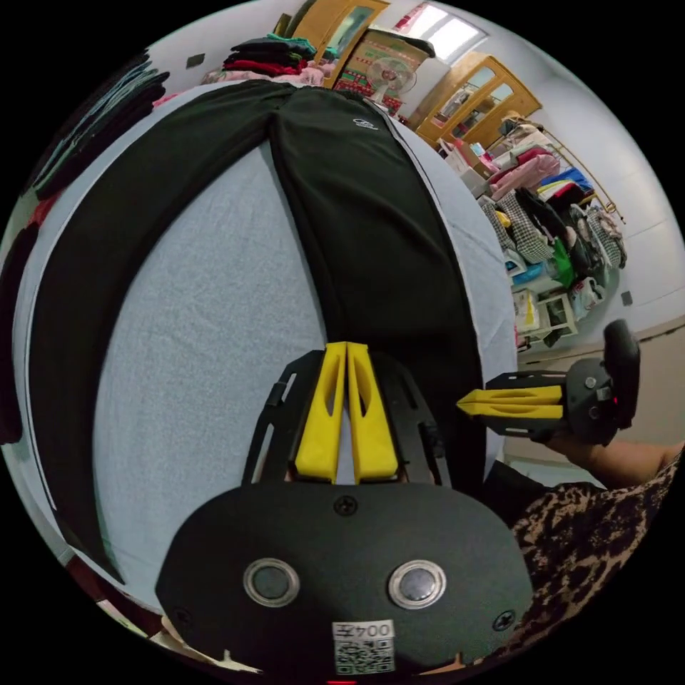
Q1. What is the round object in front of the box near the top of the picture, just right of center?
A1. An electric fan

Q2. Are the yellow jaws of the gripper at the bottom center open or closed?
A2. Nearly closed, tips together

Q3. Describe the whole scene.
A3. A fisheye view shows a cluttered room with a pair of dark trousers spread out on a light blue-grey surface. Two black grippers with yellow jaws are near the trousers, and a person's arm is visible at the right. Piles of clothes, wooden cabinets and a fan are in the background.

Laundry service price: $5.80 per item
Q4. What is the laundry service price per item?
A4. $5.80

Q5. Out of pixel column 250, row 261 and pixel column 430, row 354, which is closer in? Reply in plain English.
A5. Pixel column 250, row 261 sits closer.

Q6. how far the pale blue bed sheet located at column 207, row 335 from pixel column 473, row 347
Roughly is fine. Reply in plain English.
A6. About 341 mm.

Q7. What distance is the pale blue bed sheet located at column 207, row 335 from the camera at? Roughly is fine. Reply in plain English.
A7. I'd estimate 167 mm.

